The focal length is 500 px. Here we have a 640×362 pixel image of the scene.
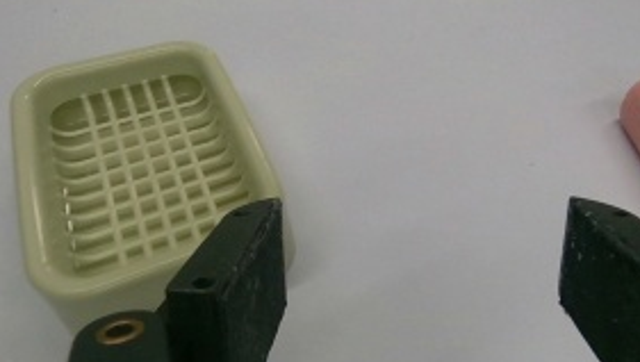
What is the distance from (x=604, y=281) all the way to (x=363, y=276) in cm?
11.6

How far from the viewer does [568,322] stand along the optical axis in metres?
0.174

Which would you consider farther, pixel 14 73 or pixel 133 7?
pixel 133 7

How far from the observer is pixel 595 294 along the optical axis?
0.276 ft

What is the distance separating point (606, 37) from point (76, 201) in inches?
11.96

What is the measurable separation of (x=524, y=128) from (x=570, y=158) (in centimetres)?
2.7

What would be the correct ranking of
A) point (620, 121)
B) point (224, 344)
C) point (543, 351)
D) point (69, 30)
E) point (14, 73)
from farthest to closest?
point (69, 30)
point (14, 73)
point (620, 121)
point (543, 351)
point (224, 344)

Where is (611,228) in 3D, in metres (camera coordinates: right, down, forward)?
(0.052, 0.008, 0.082)

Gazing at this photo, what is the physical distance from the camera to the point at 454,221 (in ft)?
0.678

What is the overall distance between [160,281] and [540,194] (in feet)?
0.530

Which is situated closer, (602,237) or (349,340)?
(602,237)

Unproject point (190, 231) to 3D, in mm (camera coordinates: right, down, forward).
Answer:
(-47, 19, 187)

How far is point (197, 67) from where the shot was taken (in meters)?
0.234

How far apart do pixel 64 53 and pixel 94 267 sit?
0.162 metres

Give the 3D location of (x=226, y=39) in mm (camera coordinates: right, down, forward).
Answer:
(-52, -81, 296)

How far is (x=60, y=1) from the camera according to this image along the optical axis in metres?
0.326

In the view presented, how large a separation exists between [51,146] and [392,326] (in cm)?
15.3

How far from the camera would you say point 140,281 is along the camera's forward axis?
0.529ft

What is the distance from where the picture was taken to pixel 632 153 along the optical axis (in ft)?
0.754

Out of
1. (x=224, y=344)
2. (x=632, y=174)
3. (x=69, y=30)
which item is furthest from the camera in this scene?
(x=69, y=30)

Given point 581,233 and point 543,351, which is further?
point 543,351

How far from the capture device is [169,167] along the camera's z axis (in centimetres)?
21.0

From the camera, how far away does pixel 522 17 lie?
1.017ft
